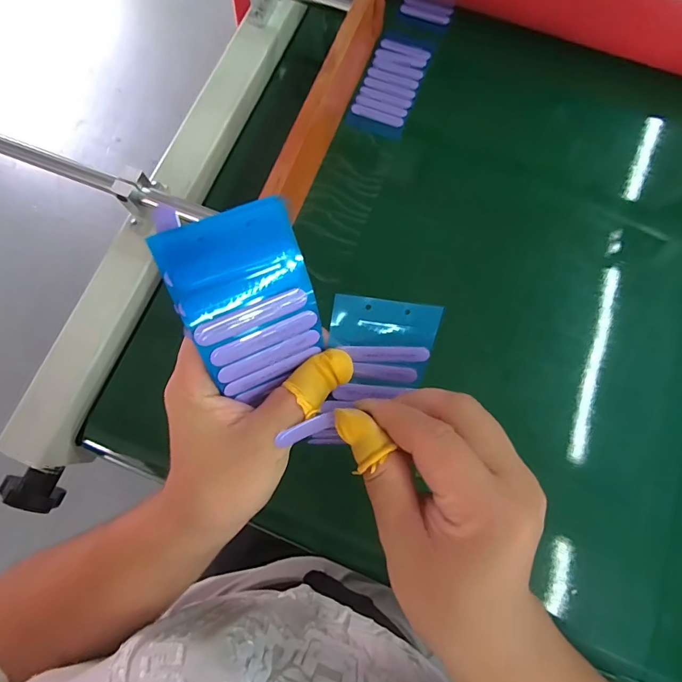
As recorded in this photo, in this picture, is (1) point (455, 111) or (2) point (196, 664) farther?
(1) point (455, 111)

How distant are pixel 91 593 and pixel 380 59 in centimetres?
49.6

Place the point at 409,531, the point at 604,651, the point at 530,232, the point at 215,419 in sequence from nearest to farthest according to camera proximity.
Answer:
the point at 409,531 → the point at 215,419 → the point at 604,651 → the point at 530,232

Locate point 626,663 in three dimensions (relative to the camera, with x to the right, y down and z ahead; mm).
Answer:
(245, 277, 361)

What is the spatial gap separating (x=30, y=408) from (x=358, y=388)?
0.274m

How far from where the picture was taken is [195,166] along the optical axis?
0.382 meters

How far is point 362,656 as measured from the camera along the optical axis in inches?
10.55

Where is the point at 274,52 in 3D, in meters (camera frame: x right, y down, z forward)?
(-0.068, -0.293, 0.426)

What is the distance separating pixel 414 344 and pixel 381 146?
25.8 cm

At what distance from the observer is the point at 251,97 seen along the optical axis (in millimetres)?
416

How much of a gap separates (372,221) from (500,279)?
0.231 metres

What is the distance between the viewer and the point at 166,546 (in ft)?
0.711

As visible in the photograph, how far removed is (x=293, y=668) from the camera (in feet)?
0.772

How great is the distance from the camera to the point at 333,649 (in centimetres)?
26.6

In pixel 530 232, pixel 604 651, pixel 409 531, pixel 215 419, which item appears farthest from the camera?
pixel 530 232

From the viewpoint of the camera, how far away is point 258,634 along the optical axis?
0.246 metres

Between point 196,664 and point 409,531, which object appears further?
point 196,664

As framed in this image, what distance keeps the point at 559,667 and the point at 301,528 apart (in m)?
0.247

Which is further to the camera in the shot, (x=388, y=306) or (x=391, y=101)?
(x=391, y=101)

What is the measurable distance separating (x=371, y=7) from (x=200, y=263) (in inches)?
13.13

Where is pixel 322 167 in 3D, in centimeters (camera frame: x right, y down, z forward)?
(-1.7, -16.1, 39.1)

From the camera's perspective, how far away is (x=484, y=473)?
0.547 ft

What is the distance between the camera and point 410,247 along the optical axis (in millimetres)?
709
